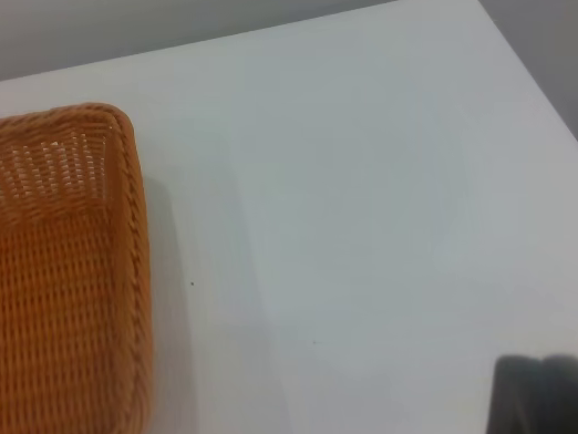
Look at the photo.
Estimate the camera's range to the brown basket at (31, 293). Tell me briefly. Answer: Approximately 46.6 cm.
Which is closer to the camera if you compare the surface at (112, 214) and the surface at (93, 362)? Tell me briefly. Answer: It looks like the surface at (93, 362) is nearer.
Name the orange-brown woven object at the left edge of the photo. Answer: A wicker basket
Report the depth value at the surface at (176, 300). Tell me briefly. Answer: It's about 45.0 cm away.
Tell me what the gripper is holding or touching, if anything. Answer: The gripper does not appear to be holding or touching anything.
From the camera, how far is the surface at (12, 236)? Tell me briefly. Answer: About 49.8 cm from the camera.
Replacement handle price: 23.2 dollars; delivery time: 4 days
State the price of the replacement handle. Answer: 23.2 dollars
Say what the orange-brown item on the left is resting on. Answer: A white tabletop
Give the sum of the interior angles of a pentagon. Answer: 540 degrees
